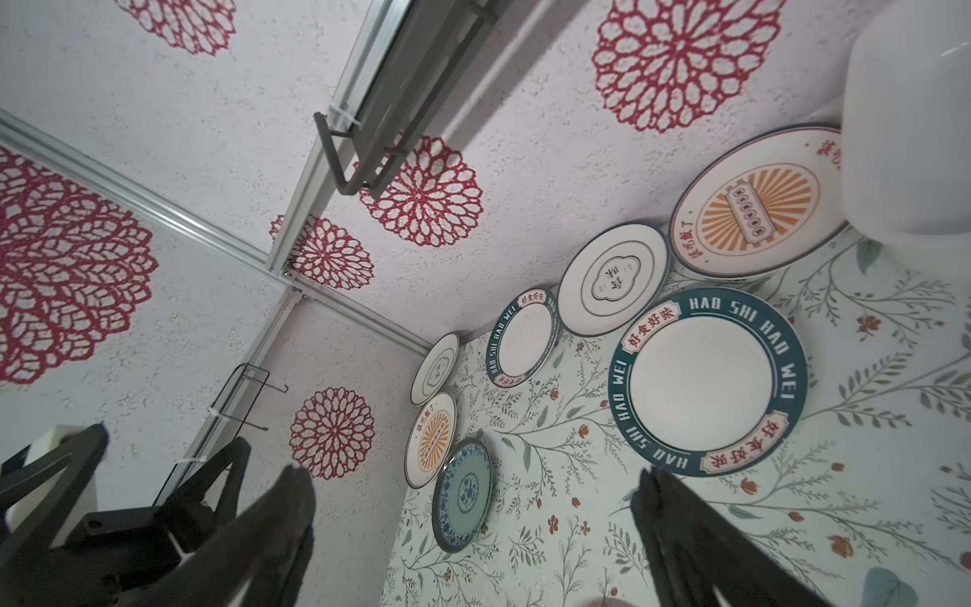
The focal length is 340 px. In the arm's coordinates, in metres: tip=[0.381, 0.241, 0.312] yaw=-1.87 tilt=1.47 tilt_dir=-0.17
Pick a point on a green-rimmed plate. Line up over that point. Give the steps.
Green-rimmed plate: at (704, 383)
Going straight down, the gripper lands: below the image
Gap right in the image ~ 0.005 m
Gap up in the image ~ 0.174 m
Image right, in the arm's axes = (cos(yaw), sin(yaw)) = (cos(-1.87), sin(-1.87)) = (-0.295, -0.956)
Image up, in the arm's axes = (-sin(yaw), cos(yaw)) = (0.956, -0.295)
Move = gap right * image right + gap up * image up = 0.005 * (-0.295, -0.956) + 0.174 * (0.956, -0.295) = (0.165, -0.056) m
New position = tip + move = (0.381, 0.241) + (0.165, -0.056) = (0.546, 0.185) m
Length of the move = sqrt(0.165**2 + (-0.056)**2) = 0.174 m
Lined up before moving (within 0.02 m)? 0.174 >= 0.02, so no
